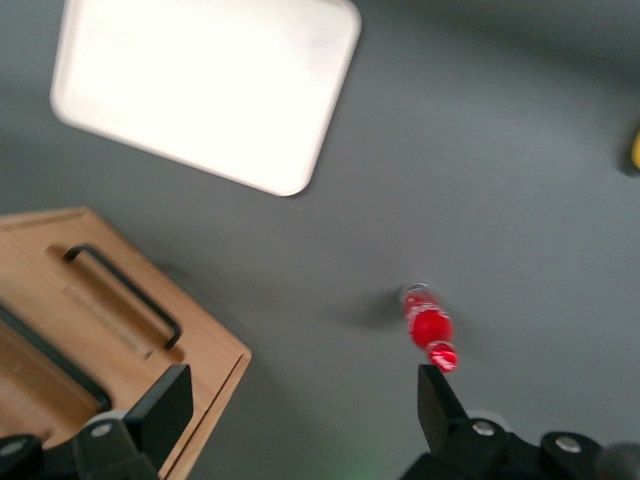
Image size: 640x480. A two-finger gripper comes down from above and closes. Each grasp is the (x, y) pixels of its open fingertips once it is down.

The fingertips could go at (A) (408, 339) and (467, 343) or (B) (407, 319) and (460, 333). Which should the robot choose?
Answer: A

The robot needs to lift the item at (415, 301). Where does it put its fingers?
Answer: [[407, 340], [467, 345]]

